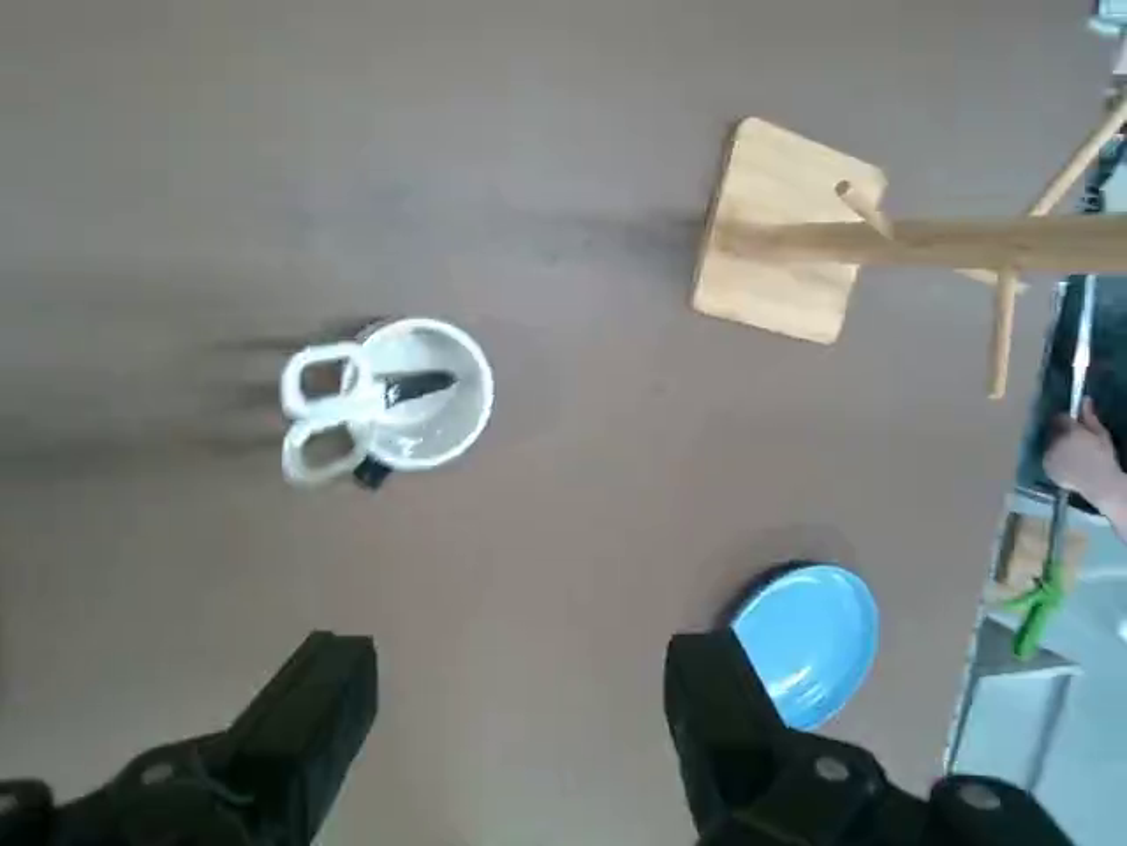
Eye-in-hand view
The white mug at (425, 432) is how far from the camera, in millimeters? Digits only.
486
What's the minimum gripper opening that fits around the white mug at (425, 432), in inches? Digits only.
3.7
